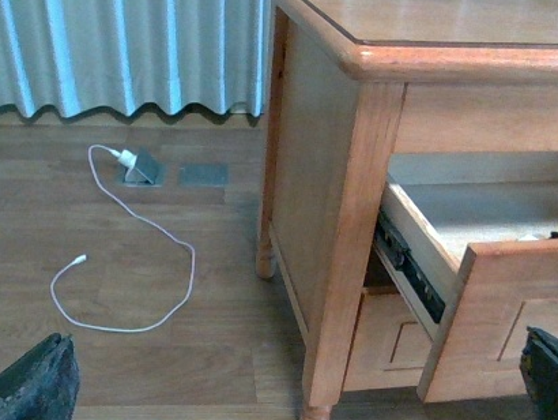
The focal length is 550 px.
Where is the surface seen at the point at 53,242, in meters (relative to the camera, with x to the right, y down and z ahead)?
(-0.457, 0.064, 1.070)

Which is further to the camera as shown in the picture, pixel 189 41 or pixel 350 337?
pixel 189 41

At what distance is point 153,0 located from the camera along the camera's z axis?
150.6cm

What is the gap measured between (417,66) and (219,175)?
98.5 cm

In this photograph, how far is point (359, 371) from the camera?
61.2cm

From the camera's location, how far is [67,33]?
150.9cm

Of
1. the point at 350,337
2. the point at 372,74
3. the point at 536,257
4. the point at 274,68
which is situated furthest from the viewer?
the point at 274,68

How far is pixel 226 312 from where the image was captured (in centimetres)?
91.7

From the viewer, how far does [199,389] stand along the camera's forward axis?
2.515ft

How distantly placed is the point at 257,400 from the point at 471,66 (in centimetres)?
52.9

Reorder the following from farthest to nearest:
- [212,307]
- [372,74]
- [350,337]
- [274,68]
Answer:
[212,307], [274,68], [350,337], [372,74]

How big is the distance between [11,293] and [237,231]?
460 millimetres

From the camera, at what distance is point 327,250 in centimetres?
53.6

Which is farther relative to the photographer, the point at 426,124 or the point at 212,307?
the point at 212,307

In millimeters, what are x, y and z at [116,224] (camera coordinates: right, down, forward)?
(-348, 31, 1142)

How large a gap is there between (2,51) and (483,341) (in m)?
1.53

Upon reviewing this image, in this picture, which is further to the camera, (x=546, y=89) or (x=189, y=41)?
(x=189, y=41)

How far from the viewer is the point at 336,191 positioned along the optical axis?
1.636 ft

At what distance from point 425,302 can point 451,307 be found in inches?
2.00

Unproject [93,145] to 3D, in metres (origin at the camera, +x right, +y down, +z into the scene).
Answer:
(-0.520, -0.181, 1.500)

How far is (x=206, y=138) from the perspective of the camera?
1581 mm

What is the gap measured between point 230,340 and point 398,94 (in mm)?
541

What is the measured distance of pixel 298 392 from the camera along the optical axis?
2.540 ft
